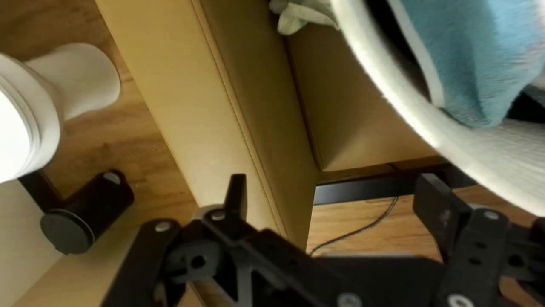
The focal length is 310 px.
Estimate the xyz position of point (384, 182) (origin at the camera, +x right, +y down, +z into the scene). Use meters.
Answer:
(0.196, 0.050, 0.556)

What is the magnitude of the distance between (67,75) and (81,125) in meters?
0.397

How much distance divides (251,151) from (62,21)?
3.601 feet

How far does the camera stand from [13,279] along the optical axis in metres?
1.262

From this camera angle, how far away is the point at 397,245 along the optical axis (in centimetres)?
123.9

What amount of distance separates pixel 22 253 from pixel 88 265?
0.272 metres

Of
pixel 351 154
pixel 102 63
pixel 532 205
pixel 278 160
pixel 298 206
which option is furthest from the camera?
pixel 102 63

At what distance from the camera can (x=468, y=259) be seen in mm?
87

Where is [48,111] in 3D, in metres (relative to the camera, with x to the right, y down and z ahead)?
(-0.554, -0.104, 0.767)

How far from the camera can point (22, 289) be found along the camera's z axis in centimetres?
128.6

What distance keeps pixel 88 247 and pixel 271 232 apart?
4.321ft

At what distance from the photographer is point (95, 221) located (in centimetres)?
117.5

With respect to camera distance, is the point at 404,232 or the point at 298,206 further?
the point at 404,232

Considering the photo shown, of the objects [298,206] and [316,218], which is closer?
[298,206]

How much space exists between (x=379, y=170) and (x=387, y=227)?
733mm

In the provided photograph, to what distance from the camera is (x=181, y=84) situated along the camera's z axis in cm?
30.2

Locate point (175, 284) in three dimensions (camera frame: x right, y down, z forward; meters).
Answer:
(-0.033, 0.044, 0.106)

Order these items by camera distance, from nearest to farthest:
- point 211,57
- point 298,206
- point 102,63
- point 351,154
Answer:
point 211,57 → point 298,206 → point 351,154 → point 102,63

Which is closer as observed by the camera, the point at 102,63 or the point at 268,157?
the point at 268,157

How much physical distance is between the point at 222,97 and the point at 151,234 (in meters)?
0.212

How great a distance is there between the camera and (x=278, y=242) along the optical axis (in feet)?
0.305

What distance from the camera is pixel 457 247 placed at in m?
0.092

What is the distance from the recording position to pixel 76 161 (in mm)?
1359
